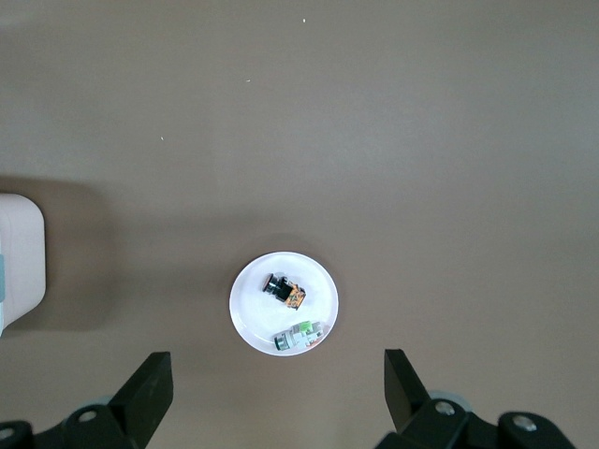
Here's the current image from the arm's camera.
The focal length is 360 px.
width of the plate (inches):
7.3
camera-to-plate distance (inches):
24.8
